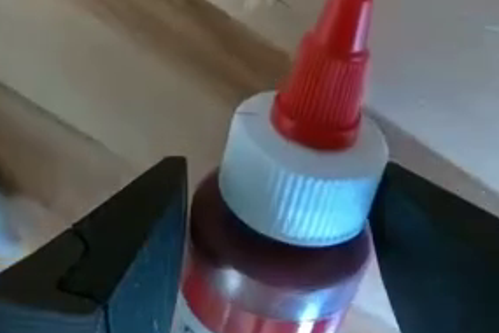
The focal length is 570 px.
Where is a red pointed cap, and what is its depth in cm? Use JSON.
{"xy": [330, 70], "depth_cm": 8.7}
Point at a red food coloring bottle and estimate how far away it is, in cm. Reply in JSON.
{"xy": [279, 279], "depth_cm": 8.9}
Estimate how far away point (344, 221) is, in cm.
9.0
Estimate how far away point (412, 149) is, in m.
0.11
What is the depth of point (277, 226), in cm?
9.0
